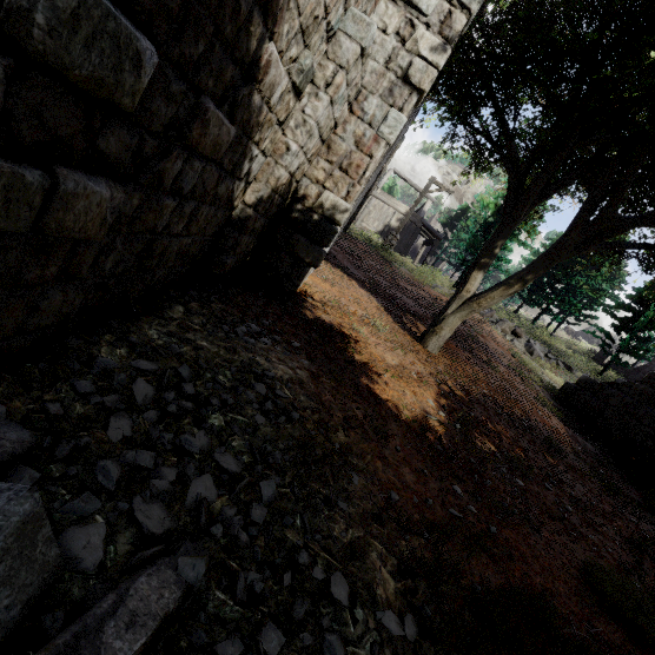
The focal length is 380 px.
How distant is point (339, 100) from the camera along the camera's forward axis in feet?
17.9

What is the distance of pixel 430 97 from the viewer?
9.08 metres

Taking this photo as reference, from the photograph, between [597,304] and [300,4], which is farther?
[597,304]

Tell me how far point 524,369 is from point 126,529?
1379 cm

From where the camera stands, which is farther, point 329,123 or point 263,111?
point 329,123

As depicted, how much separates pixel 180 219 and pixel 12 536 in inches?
117

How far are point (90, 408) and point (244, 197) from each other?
3.53 m

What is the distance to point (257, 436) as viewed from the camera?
3.33 metres

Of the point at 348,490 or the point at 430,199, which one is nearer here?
the point at 348,490

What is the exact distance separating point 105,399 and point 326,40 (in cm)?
485

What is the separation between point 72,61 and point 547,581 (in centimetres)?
541

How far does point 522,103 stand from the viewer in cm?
750

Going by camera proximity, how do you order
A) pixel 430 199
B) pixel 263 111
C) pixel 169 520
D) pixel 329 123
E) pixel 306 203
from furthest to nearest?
1. pixel 430 199
2. pixel 306 203
3. pixel 329 123
4. pixel 263 111
5. pixel 169 520

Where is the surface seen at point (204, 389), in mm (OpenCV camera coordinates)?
(-1132, 566, 3430)

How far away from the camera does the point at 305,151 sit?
5.49m

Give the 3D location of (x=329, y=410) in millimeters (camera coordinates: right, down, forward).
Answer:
(16, 929, 4249)

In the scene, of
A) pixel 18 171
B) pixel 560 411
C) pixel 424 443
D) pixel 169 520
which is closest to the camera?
pixel 18 171

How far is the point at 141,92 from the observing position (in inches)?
82.6

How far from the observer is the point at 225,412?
3.34m

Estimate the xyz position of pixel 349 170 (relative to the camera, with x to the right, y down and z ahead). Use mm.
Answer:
(364, -2664, 6348)

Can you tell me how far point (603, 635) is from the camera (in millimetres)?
3571

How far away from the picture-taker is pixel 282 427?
11.9 ft

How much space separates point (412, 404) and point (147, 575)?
171 inches
